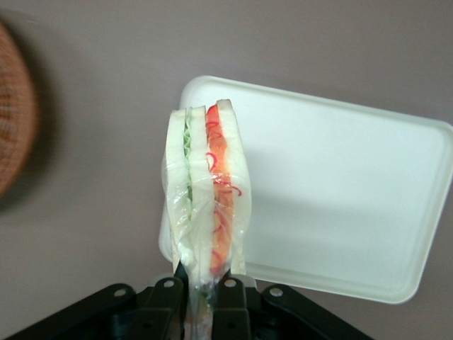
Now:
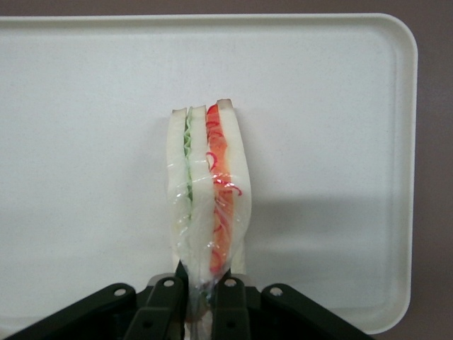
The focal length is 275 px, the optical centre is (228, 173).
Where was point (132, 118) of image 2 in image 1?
[282, 149]
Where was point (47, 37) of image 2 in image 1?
[245, 91]
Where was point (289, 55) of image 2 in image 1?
[384, 131]
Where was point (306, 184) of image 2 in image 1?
[373, 208]
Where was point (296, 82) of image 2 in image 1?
[384, 148]
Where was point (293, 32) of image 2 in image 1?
[390, 118]
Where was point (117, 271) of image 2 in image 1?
[250, 236]
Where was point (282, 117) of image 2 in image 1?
[370, 167]
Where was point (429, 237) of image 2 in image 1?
[438, 255]
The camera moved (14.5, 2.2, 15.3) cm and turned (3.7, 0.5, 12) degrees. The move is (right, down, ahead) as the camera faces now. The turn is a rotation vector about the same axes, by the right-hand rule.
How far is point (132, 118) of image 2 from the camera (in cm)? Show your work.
Match in image 1: (282, 149)
Lens distortion: small
With the camera's turn undone = (282, 149) rotated by (-3.7, -0.5, -12) degrees = (275, 156)
Disparity in x = 275 - 132 = 143 px
Pixels from centre = 275 - 228 = 47 px
Depth = (focal length × move right - pixels from centre × move ahead) / disparity = (275 × 14.5 - 47 × 15.3) / 143 = (3987.5 - 719.1) / 143 = 3268.4 / 143 = 22.9 cm
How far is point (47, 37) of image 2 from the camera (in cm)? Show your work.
Match in image 1: (245, 91)
Lens distortion: small
With the camera's turn undone = (245, 91) rotated by (-3.7, -0.5, -12) degrees = (227, 108)
Disparity in x = 227 - 47 = 180 px
Pixels from centre = 227 - 228 = -1 px
Depth = (focal length × move right - pixels from centre × move ahead) / disparity = (275 × 14.5 - (-1) × 15.3) / 180 = (3987.5 - (-15.3)) / 180 = 4002.8 / 180 = 22.2 cm
